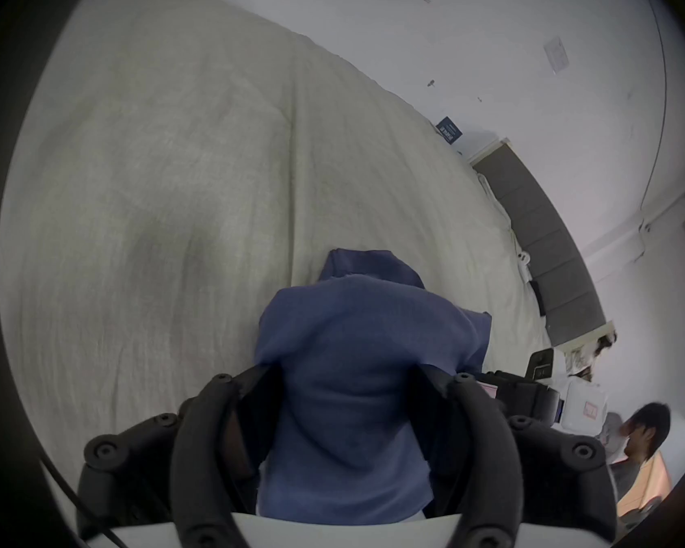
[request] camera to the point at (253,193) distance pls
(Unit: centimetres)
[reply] 14.2 centimetres
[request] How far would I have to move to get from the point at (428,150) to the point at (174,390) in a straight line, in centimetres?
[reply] 68.8 centimetres
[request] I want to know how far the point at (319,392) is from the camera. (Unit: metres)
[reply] 0.104 metres
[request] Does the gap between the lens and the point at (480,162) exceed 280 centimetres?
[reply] nope
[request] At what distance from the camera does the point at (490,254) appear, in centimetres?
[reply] 50.5 centimetres
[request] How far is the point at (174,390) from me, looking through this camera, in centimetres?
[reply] 7.5 centimetres
